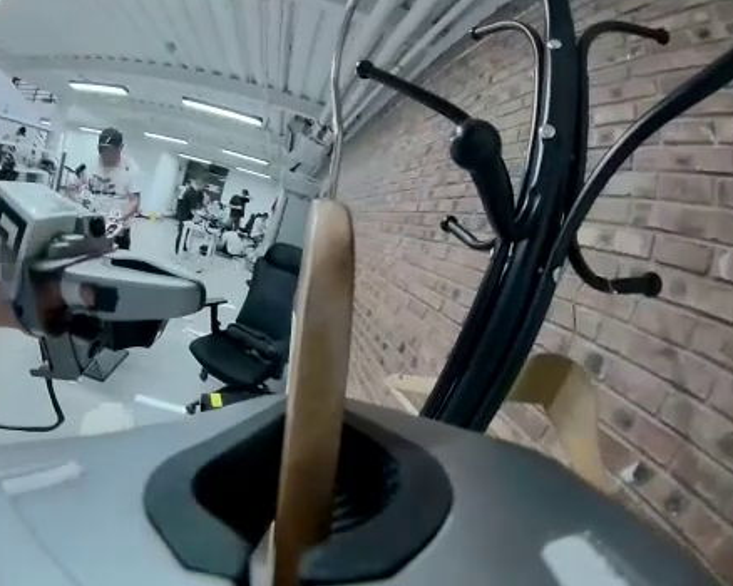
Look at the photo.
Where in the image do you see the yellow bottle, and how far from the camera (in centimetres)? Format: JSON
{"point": null, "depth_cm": null}
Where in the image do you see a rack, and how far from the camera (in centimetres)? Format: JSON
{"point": [521, 270], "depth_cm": 18.2}
